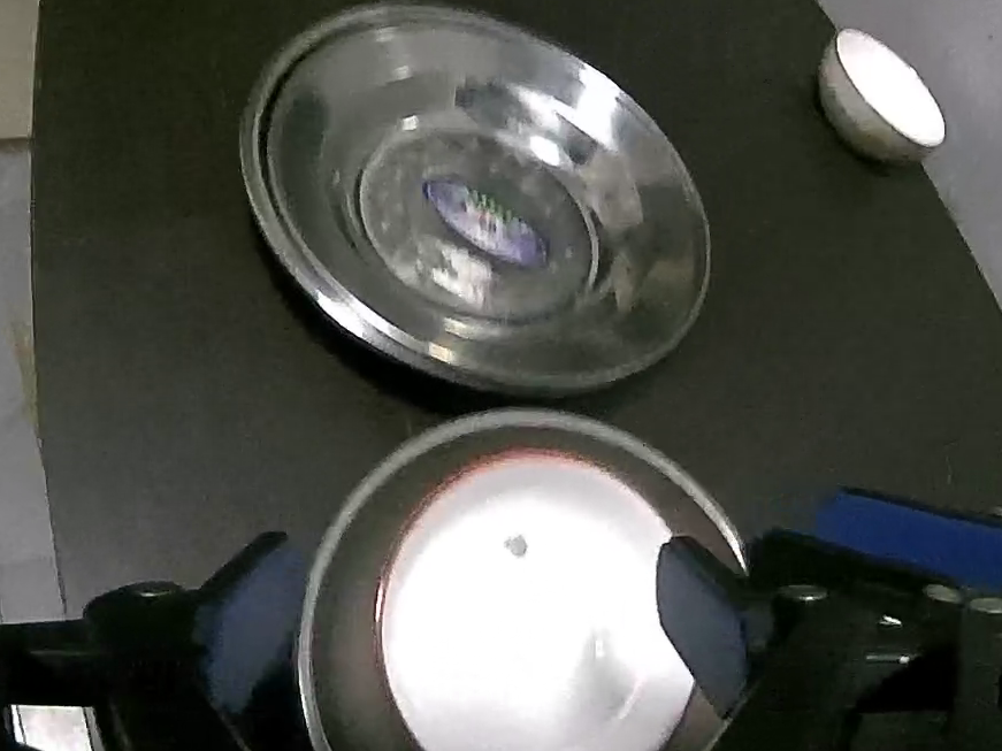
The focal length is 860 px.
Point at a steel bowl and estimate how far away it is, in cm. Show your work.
Position in the image: (465, 190)
Edge pixels: (251, 101), (699, 302)
Apparent size = √((699 − 251)² + (302 − 101)²) = 491 px
Actual size ≈ 16.1 cm
Depth = focal length × actual size / apparent size = 860 × 16.1 / 491 = 28.2 cm
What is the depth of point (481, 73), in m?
0.32
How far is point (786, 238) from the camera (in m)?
0.38
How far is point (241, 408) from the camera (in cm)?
24.3
